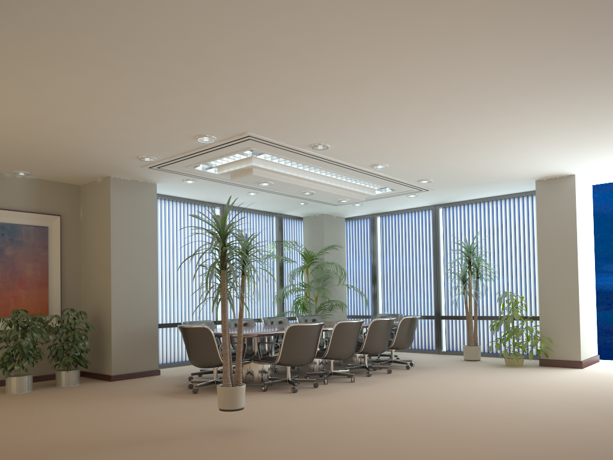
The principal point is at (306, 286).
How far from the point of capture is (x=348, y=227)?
40.6 feet

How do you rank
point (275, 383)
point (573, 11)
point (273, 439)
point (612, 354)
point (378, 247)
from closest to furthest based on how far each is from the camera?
point (573, 11) < point (273, 439) < point (275, 383) < point (378, 247) < point (612, 354)

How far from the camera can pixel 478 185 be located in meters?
9.02

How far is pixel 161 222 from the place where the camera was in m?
9.41

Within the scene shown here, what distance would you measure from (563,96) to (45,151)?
5.88 metres

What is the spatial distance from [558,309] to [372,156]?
405 centimetres

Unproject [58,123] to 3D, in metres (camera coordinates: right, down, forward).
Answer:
(-2.61, -1.71, 5.55)

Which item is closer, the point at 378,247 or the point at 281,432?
the point at 281,432

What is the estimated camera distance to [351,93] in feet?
16.0

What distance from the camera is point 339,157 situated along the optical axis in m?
7.08

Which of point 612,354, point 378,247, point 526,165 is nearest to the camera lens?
point 526,165

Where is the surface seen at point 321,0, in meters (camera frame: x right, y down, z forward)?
(0.10, -1.82, 3.36)

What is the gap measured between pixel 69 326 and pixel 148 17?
203 inches

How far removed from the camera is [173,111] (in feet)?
17.2

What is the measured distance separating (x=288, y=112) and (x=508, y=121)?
7.91ft

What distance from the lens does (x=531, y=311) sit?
9668 millimetres

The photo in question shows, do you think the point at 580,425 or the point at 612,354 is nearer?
the point at 580,425

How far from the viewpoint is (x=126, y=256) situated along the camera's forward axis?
7.99 m

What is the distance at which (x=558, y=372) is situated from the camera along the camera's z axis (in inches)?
308

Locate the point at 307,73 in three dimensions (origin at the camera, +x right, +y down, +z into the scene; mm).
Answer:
(13, -1787, 4435)

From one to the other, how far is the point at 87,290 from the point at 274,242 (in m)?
4.38

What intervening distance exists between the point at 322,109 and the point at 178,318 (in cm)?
547
